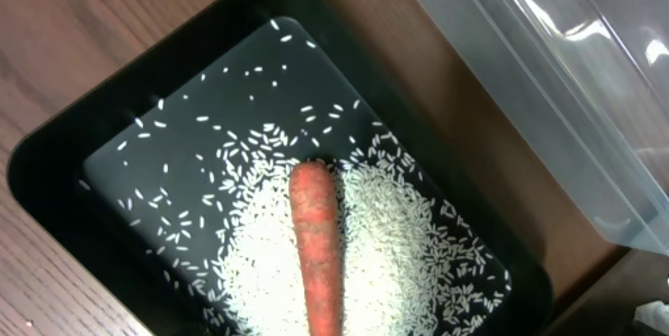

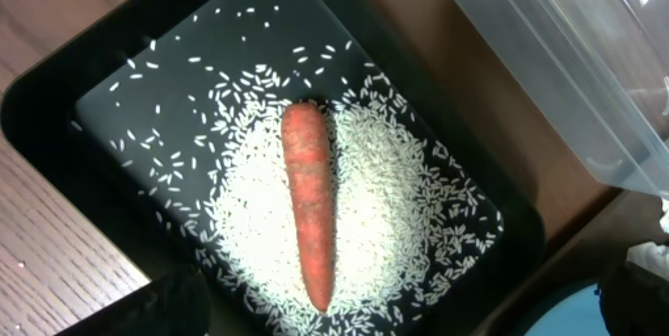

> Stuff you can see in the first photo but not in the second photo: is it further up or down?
Up
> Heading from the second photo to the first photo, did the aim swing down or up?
Up
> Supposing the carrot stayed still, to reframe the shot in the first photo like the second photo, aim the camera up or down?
Down
